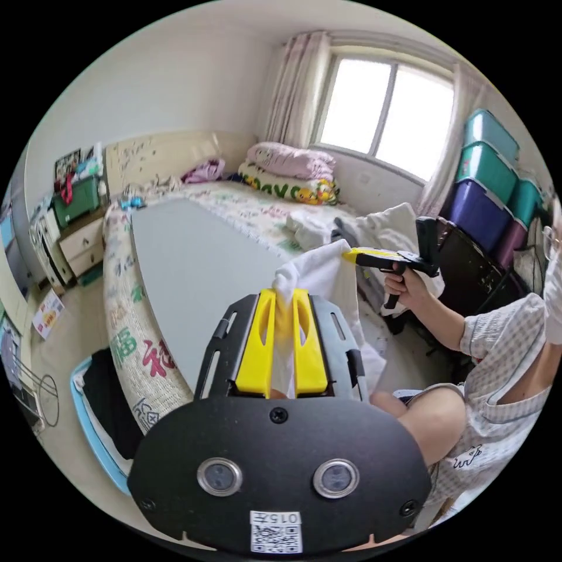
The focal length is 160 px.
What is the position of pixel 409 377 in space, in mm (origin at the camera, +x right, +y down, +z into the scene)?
(365, 265, 344)

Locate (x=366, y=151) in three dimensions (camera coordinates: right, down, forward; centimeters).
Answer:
(91.5, -145.7, 129.3)

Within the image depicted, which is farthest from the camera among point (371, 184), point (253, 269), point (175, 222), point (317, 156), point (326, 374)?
point (371, 184)

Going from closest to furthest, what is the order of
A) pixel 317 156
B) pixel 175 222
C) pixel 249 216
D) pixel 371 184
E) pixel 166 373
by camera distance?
pixel 166 373
pixel 175 222
pixel 249 216
pixel 317 156
pixel 371 184

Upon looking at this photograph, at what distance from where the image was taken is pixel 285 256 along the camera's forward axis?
2.048 feet

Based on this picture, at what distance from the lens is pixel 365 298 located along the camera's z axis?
1.758 ft

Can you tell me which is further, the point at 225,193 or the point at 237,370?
the point at 225,193

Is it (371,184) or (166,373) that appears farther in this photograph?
(371,184)

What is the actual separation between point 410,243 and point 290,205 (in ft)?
3.008

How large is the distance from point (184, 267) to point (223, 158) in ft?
6.474

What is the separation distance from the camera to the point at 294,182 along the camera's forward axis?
3.911 feet

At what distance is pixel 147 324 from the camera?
1.101 ft

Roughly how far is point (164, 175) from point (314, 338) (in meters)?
2.015

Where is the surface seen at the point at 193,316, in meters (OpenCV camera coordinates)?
(-0.218, 0.075, 0.362)

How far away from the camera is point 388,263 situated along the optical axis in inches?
9.42

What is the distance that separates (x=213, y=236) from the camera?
64.4 centimetres

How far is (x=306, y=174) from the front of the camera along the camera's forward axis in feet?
3.647

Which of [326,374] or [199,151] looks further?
[199,151]

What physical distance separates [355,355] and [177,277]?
0.516 metres

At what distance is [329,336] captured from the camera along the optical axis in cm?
8.1

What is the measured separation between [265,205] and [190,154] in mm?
1341

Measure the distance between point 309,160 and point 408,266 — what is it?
1225mm

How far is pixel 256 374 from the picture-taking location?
6.4 cm
